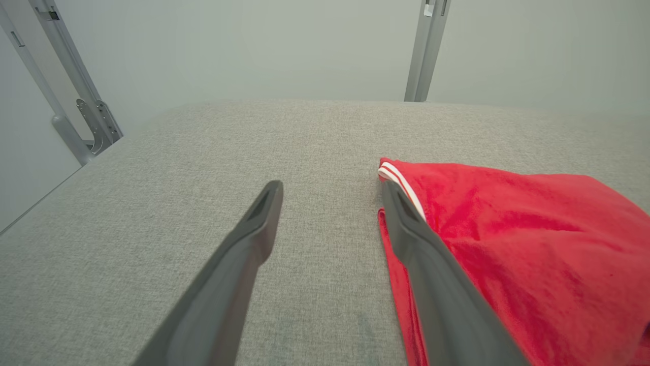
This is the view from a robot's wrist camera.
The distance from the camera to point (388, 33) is sixty-four centimetres.
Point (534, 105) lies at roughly seventy-three centimetres from the camera.
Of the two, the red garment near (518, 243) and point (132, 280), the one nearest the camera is the red garment near (518, 243).
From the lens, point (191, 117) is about thirty-nine centimetres away.
